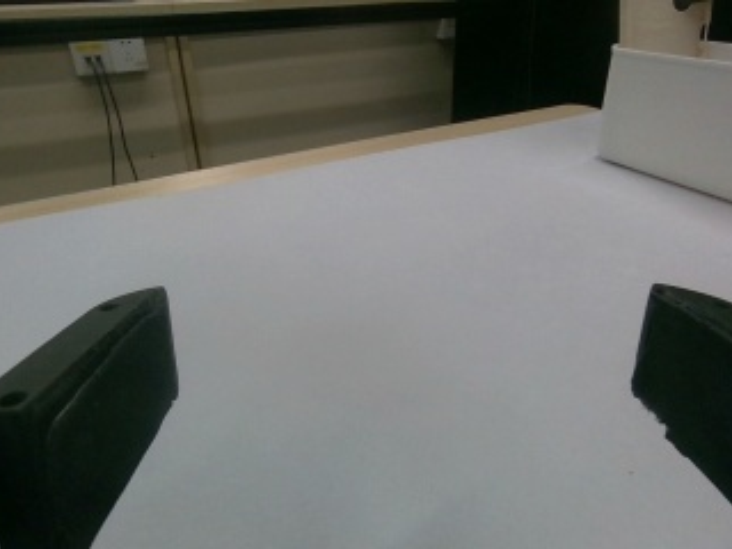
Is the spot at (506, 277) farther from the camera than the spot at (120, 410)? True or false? True.
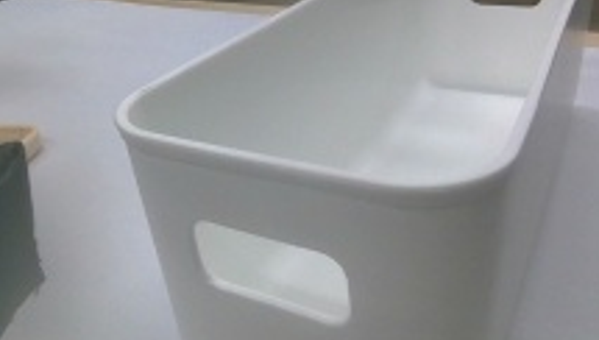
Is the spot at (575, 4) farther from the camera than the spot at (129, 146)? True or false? True.
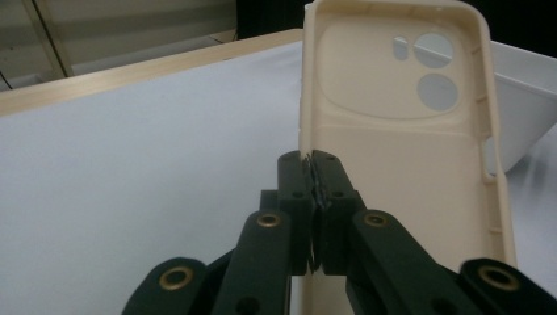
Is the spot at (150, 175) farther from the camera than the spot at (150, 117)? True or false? False.
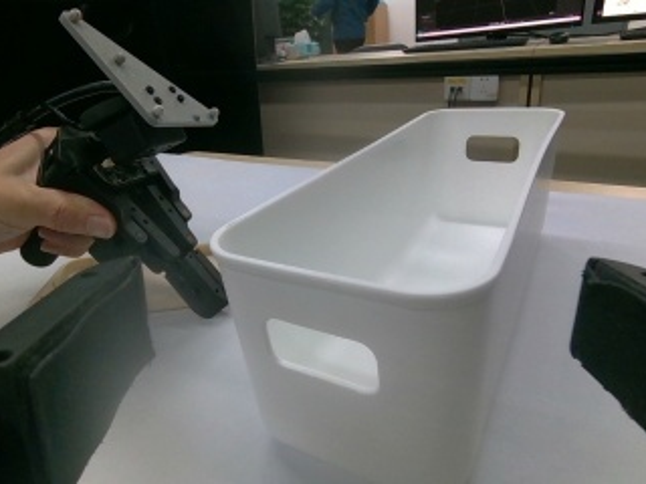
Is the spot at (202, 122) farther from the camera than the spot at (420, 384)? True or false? True.
